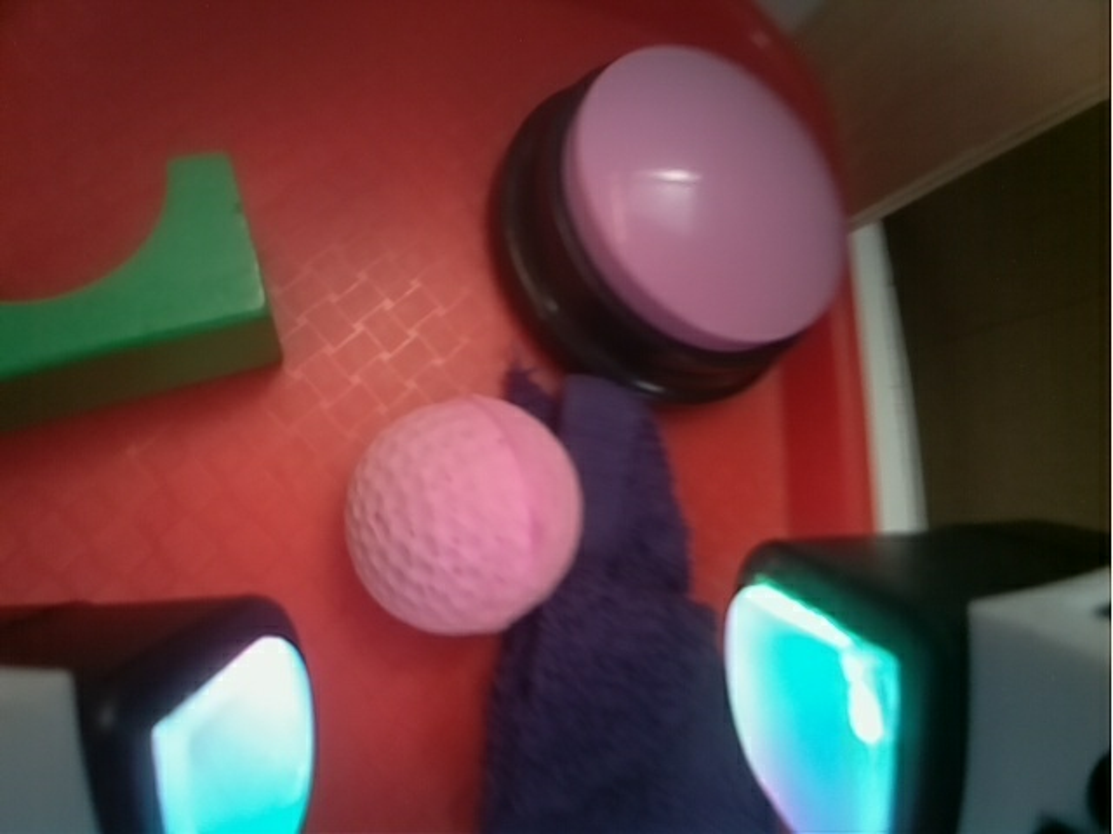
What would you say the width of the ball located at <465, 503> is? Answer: 41 millimetres
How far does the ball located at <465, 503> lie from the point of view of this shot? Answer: 92 millimetres
